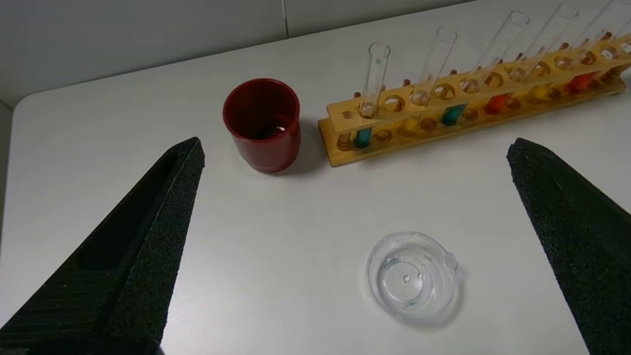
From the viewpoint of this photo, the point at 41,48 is 49.4 centimeters away.
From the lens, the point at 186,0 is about 48.6 centimeters away.
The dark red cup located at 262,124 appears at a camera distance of 49.6 centimeters.
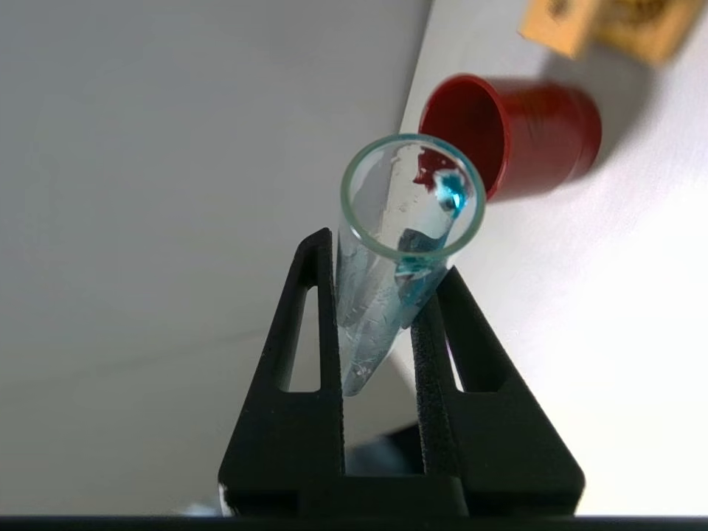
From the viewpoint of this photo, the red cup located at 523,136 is 26.9 centimeters away.
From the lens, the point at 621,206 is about 30.9 centimeters away.
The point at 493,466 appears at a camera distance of 7.0 centimeters.
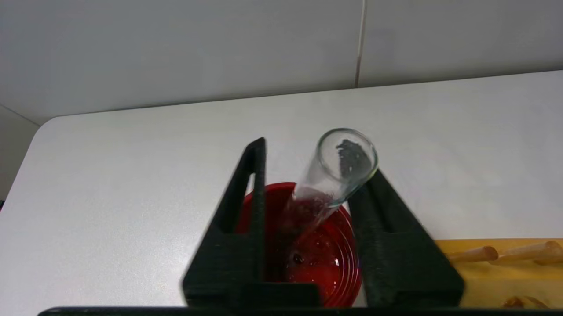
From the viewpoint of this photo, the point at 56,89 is 31.3 centimeters away.
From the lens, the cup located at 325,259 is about 22.1 centimeters away.
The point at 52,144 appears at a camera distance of 33.9 centimeters.
